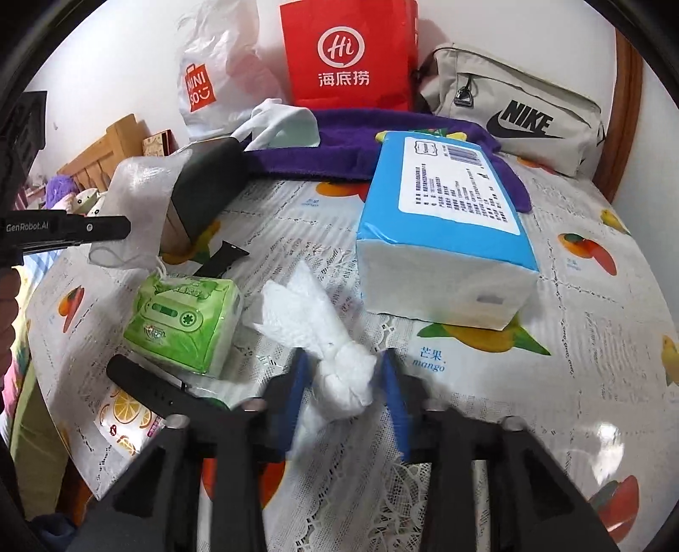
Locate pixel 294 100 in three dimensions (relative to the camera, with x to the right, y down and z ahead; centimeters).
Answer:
(-10.1, -37.7, 41.8)

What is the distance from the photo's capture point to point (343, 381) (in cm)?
11.0

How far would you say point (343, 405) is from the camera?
0.106 m

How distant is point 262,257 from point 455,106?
1.289 feet

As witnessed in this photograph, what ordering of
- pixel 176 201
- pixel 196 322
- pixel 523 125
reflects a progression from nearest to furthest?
pixel 196 322
pixel 176 201
pixel 523 125

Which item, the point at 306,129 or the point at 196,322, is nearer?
the point at 196,322

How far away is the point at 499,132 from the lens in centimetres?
31.4

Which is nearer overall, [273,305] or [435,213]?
[435,213]

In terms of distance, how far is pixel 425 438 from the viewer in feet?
0.219

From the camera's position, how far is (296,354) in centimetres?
11.3

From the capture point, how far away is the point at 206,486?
85mm

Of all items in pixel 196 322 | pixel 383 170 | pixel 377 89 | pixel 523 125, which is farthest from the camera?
pixel 377 89

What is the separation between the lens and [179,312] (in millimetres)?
121

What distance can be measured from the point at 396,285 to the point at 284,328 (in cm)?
6.3

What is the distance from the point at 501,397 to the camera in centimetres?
11.0

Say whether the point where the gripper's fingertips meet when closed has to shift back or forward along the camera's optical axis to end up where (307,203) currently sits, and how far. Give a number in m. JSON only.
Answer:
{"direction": "forward", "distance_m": 0.102}

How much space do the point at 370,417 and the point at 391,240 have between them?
0.264ft

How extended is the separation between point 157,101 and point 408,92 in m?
0.835

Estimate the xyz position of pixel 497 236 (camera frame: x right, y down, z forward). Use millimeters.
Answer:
(71, -24, 105)

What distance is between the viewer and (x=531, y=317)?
0.140 m

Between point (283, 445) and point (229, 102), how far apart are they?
1.780 feet

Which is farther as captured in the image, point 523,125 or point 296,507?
point 523,125

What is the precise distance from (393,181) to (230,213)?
0.171 m

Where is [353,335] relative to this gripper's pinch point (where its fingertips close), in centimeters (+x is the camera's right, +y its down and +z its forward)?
(0.4, -1.1, 1.1)

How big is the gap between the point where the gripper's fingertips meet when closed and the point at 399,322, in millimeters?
37

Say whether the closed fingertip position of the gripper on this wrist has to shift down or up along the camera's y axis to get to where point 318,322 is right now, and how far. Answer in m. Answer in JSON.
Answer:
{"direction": "up", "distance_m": 0.019}

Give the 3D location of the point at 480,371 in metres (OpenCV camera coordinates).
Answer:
(0.072, 0.044, 0.120)
